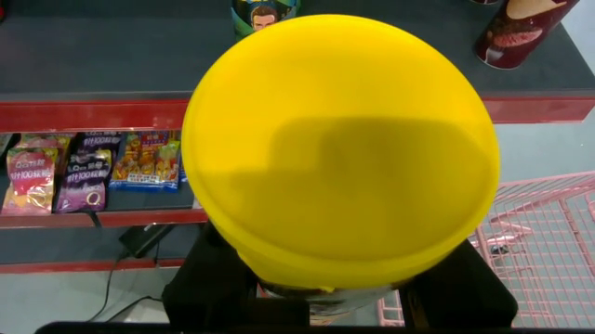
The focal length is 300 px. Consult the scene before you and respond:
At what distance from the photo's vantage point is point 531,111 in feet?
1.383

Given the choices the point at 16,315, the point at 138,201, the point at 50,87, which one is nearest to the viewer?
the point at 50,87

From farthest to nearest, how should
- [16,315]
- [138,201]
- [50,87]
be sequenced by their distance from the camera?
[16,315]
[138,201]
[50,87]

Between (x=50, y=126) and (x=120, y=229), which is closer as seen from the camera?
(x=50, y=126)

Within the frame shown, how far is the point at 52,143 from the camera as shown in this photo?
2.537 feet

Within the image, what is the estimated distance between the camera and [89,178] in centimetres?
73.8

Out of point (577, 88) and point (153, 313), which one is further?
point (153, 313)

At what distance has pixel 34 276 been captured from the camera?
110.0 centimetres

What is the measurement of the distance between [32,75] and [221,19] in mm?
247

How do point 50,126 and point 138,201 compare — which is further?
point 138,201

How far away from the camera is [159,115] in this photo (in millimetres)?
376

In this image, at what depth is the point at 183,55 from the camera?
399 millimetres

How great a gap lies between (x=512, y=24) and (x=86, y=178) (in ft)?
2.872

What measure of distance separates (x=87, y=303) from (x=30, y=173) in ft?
1.945

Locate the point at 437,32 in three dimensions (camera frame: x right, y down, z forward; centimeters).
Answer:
(20.3, -20.3, 44.5)

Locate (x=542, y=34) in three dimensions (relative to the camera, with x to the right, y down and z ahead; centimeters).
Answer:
(29.3, -16.4, 36.8)

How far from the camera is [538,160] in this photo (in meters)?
1.398

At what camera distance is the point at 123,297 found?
1.082 meters

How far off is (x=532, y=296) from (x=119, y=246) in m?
1.473

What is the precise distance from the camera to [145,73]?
38.3cm

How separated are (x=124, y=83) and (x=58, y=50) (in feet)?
0.375

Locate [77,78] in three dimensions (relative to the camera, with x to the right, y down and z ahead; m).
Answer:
(-0.273, -0.115, 0.376)

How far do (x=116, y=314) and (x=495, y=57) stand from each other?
1285 mm
